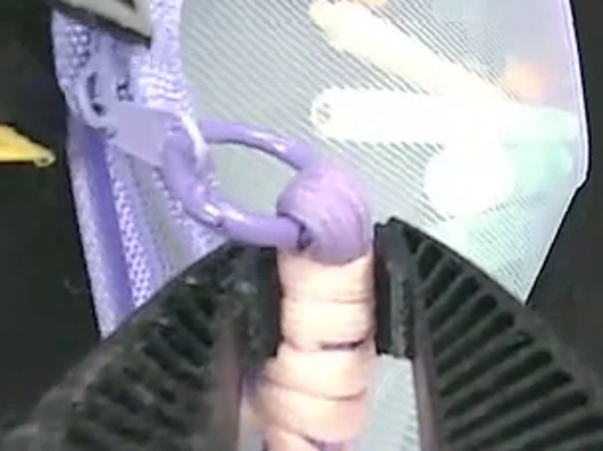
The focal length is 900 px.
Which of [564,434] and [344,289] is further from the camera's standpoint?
[344,289]

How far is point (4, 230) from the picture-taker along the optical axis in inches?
9.64

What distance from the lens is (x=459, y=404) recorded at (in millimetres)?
98

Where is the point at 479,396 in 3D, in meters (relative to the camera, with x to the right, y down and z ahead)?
(0.020, 0.019, 0.099)

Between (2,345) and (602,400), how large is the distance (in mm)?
189

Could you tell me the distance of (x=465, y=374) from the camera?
103mm

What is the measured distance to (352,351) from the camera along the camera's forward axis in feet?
0.44

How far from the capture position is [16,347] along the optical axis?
0.815ft

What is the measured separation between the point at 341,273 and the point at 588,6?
0.23 m

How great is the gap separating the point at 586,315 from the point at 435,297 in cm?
23.3

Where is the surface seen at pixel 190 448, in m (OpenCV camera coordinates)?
(-0.011, 0.022, 0.094)

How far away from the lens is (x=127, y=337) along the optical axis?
0.364 ft

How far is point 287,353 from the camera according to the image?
13.1 centimetres

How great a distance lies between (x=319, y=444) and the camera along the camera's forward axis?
134 mm
